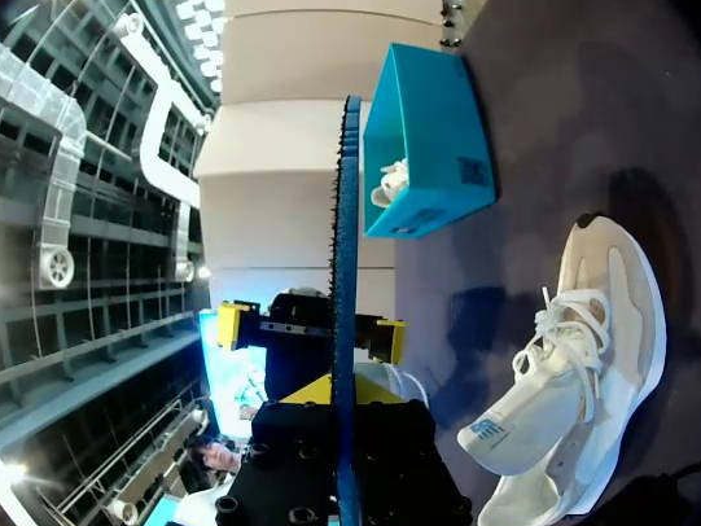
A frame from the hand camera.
[INFO] excess range of the spot at pixel [123, 331] relative to the spot at pixel [437, 131]: 3.9 m
[INFO] closest to lens, the spot at pixel [198, 139] or the spot at pixel [189, 83]: The spot at pixel [189, 83]
[INFO] the spot at pixel [419, 390] distance from viewpoint: 0.6 m
[INFO] distance camera to the spot at pixel [368, 57]: 1.6 m
